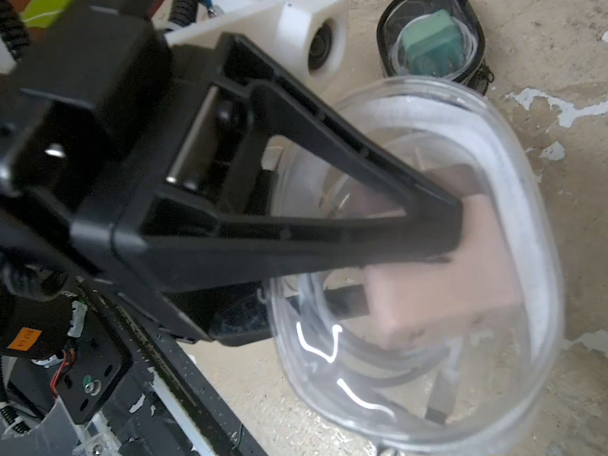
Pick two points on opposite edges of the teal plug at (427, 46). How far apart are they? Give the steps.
Actual size ≈ 4.3 cm
Edge pixels: (405, 53), (462, 37)
Size in the image = sqrt((462 - 405)^2 + (53 - 37)^2) = 59 px
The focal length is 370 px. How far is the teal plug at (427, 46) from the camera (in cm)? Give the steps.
Distance = focal length * actual size / size in the image = 370 * 4.3 / 59 = 27.0 cm
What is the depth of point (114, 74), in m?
0.08
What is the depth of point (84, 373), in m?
0.35
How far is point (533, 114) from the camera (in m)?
0.27
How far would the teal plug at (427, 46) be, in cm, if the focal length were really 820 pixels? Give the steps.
Distance = focal length * actual size / size in the image = 820 * 4.3 / 59 = 59.8 cm
